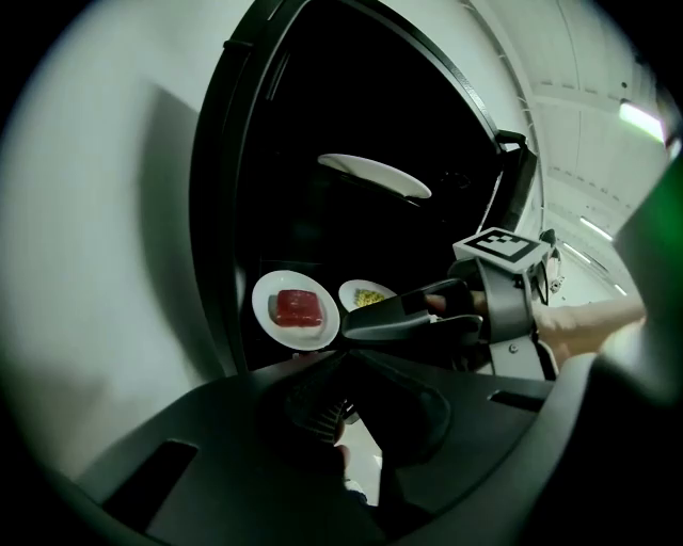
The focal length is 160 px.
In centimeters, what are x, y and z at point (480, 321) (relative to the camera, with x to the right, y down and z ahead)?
(8.7, 3.2, 8.2)

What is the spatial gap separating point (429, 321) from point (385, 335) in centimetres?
3.3

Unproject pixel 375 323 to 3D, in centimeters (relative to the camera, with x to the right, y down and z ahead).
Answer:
(2.4, 4.0, 11.9)

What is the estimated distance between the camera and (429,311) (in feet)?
0.364

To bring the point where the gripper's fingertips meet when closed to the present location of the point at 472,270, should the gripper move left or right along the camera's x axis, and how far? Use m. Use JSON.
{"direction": "right", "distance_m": 0.084}

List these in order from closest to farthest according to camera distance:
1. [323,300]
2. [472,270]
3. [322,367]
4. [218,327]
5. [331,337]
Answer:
[322,367], [472,270], [218,327], [331,337], [323,300]

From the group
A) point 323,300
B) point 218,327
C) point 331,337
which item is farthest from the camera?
point 323,300

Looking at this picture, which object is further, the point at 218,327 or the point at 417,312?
the point at 218,327

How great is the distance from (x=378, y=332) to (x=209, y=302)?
153 mm

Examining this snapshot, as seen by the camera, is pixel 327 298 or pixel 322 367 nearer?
pixel 322 367

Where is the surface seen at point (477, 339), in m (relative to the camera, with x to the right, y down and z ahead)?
(0.092, 0.047, 0.088)

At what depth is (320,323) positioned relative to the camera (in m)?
0.214

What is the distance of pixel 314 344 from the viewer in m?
0.181

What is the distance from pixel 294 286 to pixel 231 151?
22.2 cm

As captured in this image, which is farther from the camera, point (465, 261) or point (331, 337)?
point (331, 337)

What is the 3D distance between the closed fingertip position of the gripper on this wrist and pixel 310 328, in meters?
0.110

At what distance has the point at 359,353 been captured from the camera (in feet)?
0.308

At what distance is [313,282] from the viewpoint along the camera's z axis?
29.3 cm

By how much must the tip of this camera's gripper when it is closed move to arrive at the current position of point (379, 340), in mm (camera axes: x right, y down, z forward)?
(19, -1, 5)

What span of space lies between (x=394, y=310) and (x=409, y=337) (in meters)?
0.023

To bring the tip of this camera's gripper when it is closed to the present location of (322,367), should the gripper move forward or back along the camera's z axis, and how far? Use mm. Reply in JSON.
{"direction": "back", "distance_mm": 33}

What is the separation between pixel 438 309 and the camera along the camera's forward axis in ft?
0.361

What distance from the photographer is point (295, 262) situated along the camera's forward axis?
0.374 metres

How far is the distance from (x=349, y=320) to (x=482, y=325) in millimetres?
99

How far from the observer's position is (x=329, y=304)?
0.842 feet

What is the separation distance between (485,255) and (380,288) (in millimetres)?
272

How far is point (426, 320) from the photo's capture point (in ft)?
0.328
